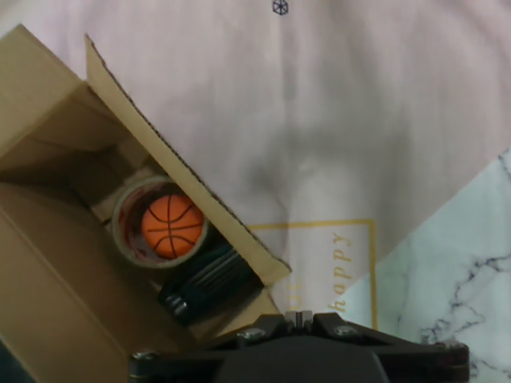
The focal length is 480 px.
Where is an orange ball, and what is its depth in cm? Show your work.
Location: (172, 219)
Endpoints: (151, 204), (193, 246)
Size in the image = √((193 − 151)² + (246 − 204)²) = 59 px
True size ≈ 5.2 cm
Depth = focal length × true size / size in the image = 480 × 5.2 / 59 = 42.3 cm
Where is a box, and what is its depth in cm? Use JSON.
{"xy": [62, 139], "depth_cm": 39.0}
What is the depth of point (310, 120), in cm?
48.8
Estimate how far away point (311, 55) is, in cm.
49.1
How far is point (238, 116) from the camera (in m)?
0.488
